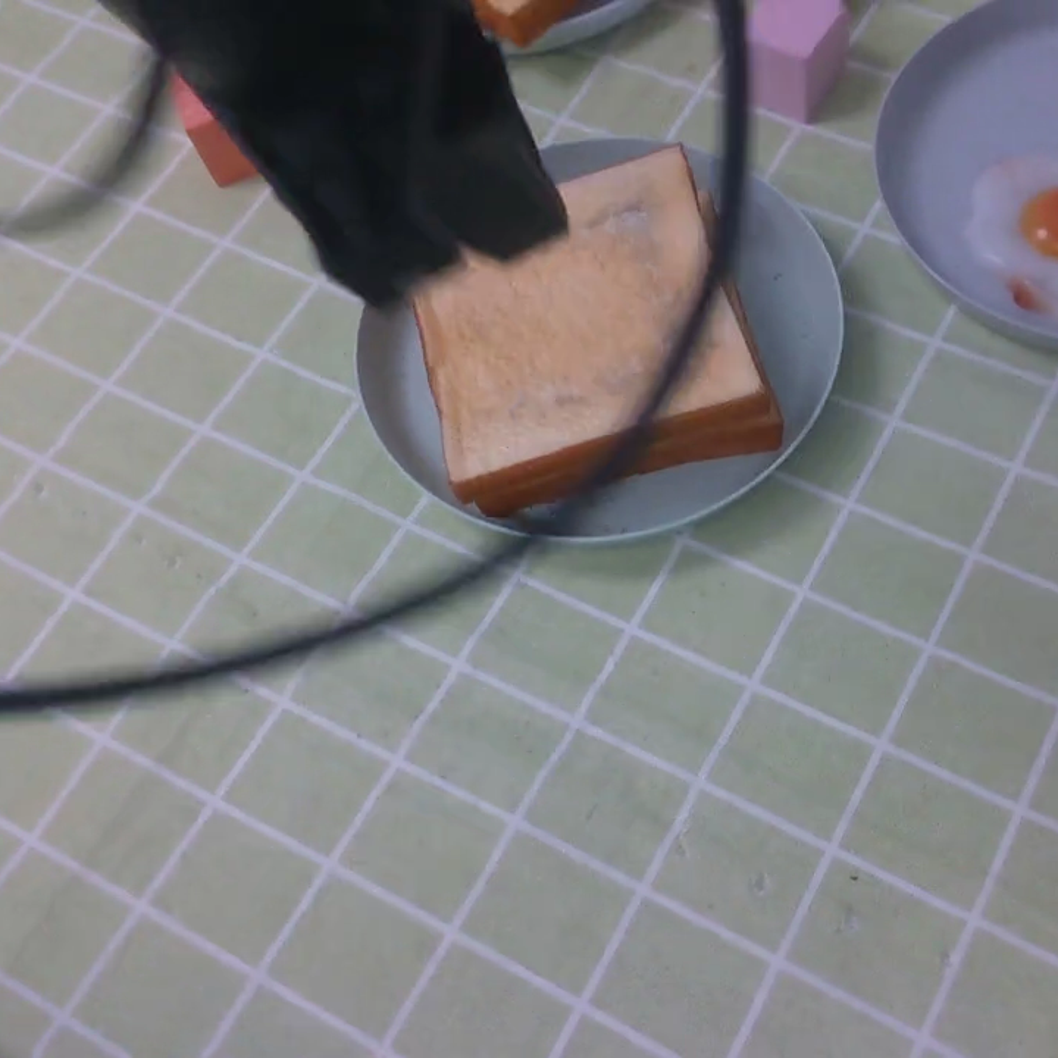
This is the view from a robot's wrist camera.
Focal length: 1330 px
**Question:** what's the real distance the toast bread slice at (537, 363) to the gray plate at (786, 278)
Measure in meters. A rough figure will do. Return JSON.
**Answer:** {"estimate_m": 0.12}

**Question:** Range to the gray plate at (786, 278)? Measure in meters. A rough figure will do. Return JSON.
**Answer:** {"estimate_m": 0.53}

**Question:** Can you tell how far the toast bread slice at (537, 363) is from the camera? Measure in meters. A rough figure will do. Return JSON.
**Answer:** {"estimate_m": 0.47}

